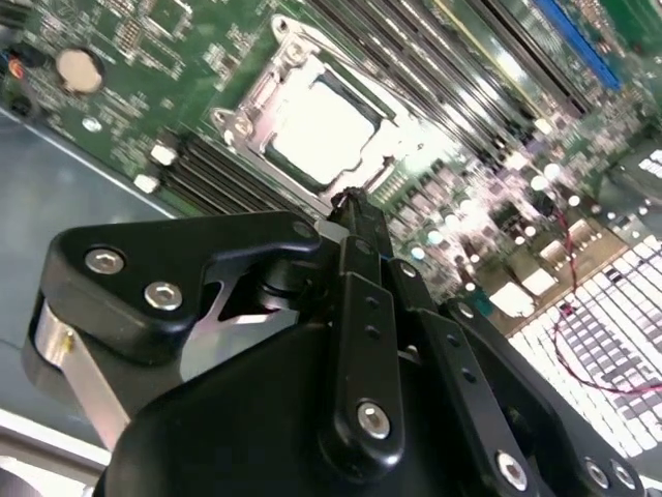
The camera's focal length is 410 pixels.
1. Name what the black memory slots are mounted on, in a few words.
a green circuit board
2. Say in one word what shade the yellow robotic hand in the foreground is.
Black
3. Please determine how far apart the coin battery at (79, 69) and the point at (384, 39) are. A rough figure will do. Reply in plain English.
Just about 15 centimeters.
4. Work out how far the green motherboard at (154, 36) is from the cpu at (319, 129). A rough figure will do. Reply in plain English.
Straight line: 9 centimeters.
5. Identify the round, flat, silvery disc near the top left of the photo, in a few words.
a coin cell battery
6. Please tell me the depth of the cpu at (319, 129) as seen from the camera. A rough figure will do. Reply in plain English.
The cpu at (319, 129) sits about 22 centimeters away.
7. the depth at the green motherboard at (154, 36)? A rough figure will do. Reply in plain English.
20 centimeters or so.
